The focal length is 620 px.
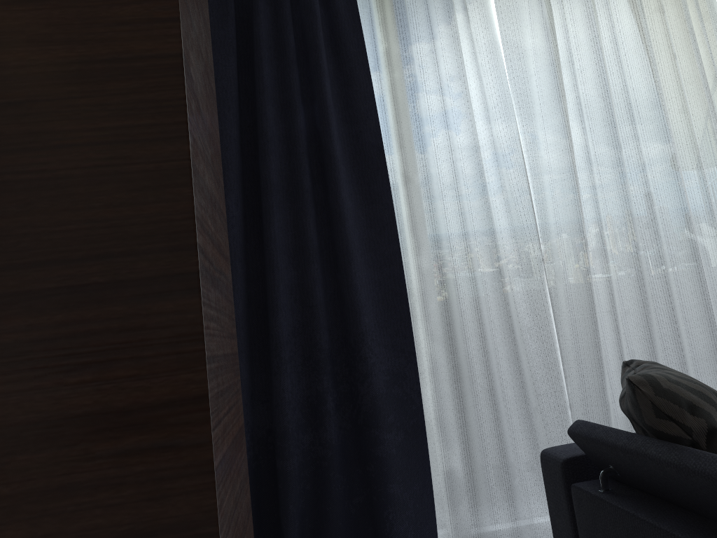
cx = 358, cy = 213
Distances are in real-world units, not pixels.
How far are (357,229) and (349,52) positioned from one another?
75 cm

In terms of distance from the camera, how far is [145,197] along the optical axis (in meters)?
0.74

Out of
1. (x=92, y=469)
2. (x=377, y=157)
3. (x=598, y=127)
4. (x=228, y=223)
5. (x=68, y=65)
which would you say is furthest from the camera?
(x=598, y=127)

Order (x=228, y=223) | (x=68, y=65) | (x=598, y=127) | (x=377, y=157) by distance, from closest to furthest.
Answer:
(x=68, y=65) < (x=228, y=223) < (x=377, y=157) < (x=598, y=127)

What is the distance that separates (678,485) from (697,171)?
1.80 meters

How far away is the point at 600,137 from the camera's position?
272 cm

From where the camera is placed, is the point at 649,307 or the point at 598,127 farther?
the point at 598,127

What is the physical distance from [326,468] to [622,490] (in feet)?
3.43

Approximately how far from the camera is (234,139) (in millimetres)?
2421

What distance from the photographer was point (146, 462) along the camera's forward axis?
0.68 m

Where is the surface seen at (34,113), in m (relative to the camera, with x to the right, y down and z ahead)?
(-0.39, -0.12, 0.75)

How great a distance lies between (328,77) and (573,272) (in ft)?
4.25

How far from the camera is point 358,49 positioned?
102 inches

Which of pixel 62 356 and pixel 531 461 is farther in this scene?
pixel 531 461

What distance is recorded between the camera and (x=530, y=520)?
7.76 ft

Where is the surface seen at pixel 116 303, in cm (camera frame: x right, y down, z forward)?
(-28, 10, 71)

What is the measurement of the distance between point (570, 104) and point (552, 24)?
14.1 inches

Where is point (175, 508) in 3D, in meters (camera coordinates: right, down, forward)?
(-0.20, 0.32, 0.68)

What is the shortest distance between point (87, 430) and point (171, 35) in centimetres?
48

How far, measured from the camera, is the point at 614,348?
2519mm

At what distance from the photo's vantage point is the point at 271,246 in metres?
2.33

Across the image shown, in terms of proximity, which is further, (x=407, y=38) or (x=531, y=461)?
(x=407, y=38)

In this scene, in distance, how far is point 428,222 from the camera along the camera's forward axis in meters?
2.51
